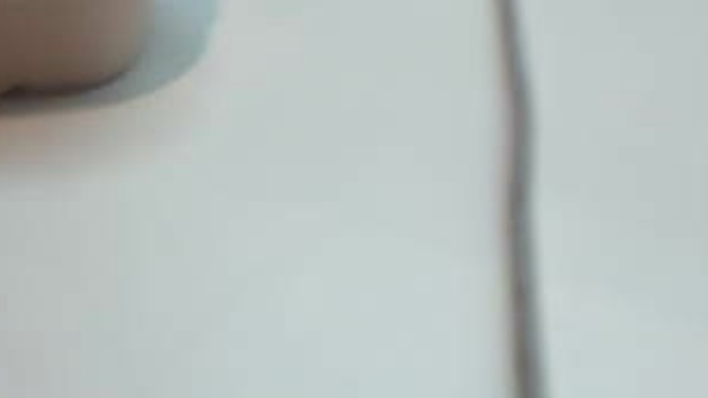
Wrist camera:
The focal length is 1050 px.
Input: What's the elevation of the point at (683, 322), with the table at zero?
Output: About 0.000 m.
